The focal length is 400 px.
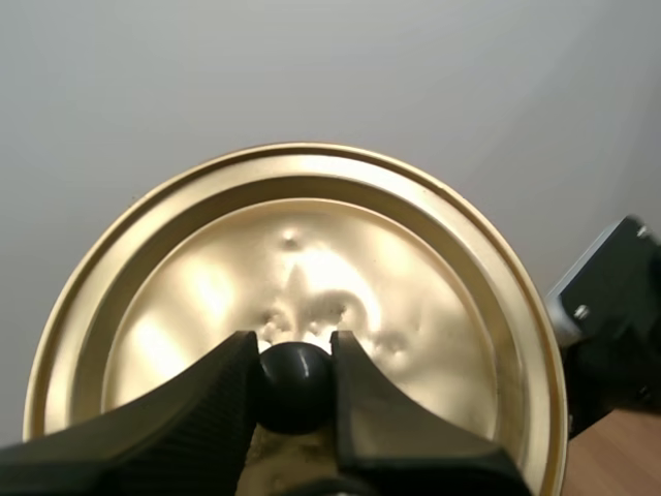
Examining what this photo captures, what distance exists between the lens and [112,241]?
0.143 metres

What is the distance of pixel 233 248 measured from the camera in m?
0.154

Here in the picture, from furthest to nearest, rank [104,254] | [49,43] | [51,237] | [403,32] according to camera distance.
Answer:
1. [403,32]
2. [51,237]
3. [49,43]
4. [104,254]

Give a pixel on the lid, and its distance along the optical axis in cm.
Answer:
(311, 259), 15.4 cm

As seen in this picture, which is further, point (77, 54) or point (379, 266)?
point (77, 54)

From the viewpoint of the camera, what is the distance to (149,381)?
142mm

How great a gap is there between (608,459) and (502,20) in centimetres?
54.1

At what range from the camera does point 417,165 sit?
472 mm

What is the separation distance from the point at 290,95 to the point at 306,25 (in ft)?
0.213

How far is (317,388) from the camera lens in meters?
0.113

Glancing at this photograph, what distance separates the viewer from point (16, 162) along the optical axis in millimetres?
335

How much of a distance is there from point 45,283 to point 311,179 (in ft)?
1.161

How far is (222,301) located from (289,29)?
1.037 feet

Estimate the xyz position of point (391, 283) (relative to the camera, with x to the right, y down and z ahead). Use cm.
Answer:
(2.0, 1.4, 15.2)

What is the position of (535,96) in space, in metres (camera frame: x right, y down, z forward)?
(0.245, -0.187, 0.494)

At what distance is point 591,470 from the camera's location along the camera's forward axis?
0.485 m

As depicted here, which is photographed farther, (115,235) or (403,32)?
(403,32)

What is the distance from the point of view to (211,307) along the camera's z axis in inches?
5.83
